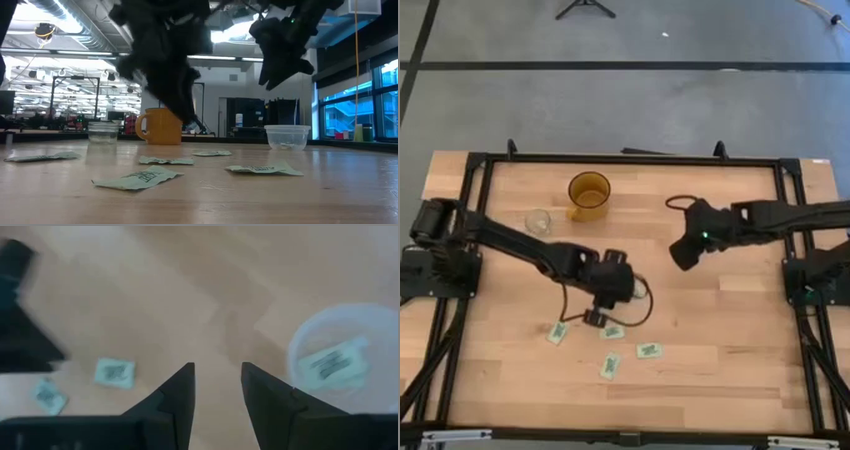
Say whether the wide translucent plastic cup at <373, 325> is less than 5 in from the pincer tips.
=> No.
